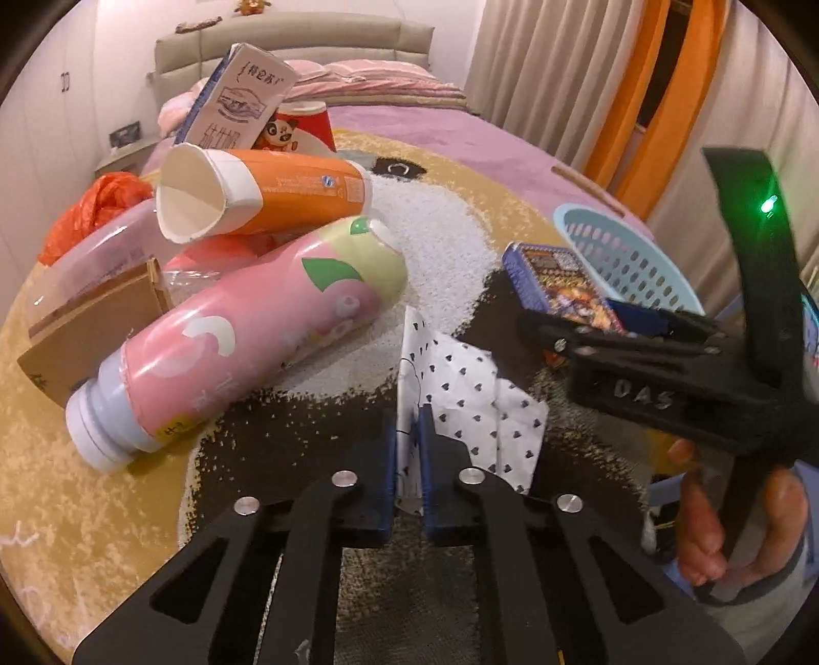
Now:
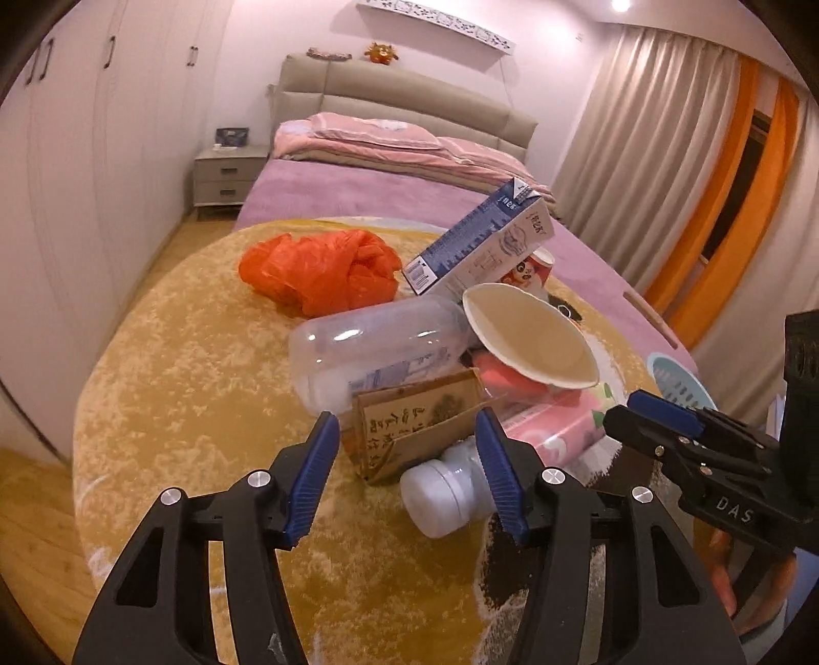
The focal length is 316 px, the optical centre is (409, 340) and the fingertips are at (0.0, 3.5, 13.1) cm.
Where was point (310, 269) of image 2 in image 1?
[68, 232]
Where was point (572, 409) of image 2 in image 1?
[266, 265]
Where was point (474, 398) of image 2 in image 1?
[151, 297]
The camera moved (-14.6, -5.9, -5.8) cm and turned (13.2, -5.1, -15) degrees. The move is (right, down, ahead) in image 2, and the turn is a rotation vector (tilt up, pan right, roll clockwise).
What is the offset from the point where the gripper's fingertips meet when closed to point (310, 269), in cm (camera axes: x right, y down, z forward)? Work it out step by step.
Same point in image 1: (68, 232)
Lens distortion: too large to triangulate
Depth by eye ≈ 21.4 cm
Right of the camera ≈ -7.1 cm
Down from the camera ≈ -5.1 cm
Offset = (right, down, depth) - fingertips = (-7.1, -5.1, 21.4) - (0.0, 3.5, 13.1) = (-7.1, -8.6, 8.3) cm
If I closed now, would that point be between the fingertips? no
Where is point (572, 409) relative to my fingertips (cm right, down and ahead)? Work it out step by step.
Same point in image 1: (266, 265)
Lens distortion: too large to triangulate
Depth by eye ≈ 18.0 cm
Right of the camera ≈ 10.5 cm
Down from the camera ≈ 4.5 cm
Offset = (right, down, depth) - fingertips = (10.5, 4.5, 18.0) - (0.0, 3.5, 13.1) = (10.5, 1.0, 4.9) cm
If I closed now, would that point be between the fingertips? no
